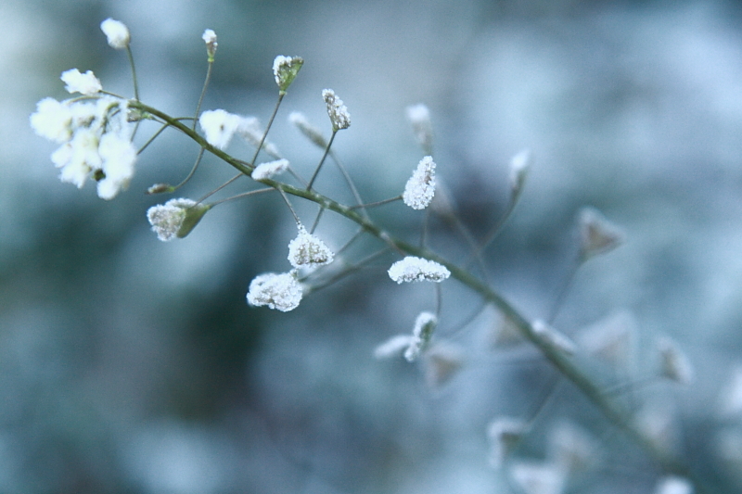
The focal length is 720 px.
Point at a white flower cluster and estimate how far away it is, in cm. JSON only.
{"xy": [88, 135], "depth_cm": 7.9}
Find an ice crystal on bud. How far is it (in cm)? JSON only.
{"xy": [417, 271], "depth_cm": 8.6}
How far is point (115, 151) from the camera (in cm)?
7.7
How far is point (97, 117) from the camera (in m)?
0.079
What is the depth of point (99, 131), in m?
0.079
